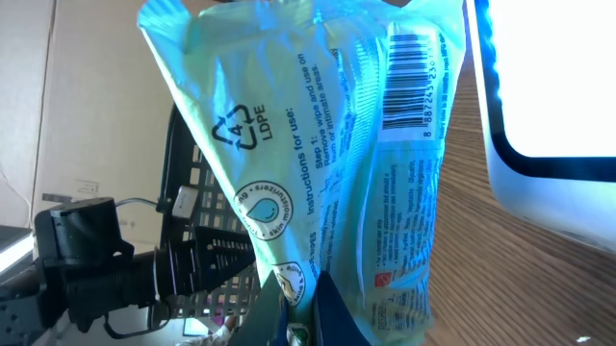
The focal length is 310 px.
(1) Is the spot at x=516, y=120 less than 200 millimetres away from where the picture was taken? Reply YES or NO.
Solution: YES.
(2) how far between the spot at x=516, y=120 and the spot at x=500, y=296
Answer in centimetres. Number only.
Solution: 11.7
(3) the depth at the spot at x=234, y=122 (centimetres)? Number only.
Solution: 7.1
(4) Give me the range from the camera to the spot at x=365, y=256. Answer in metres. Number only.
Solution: 0.101
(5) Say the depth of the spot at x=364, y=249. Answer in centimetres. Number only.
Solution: 10.0
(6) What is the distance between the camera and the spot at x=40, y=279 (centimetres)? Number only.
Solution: 33.1
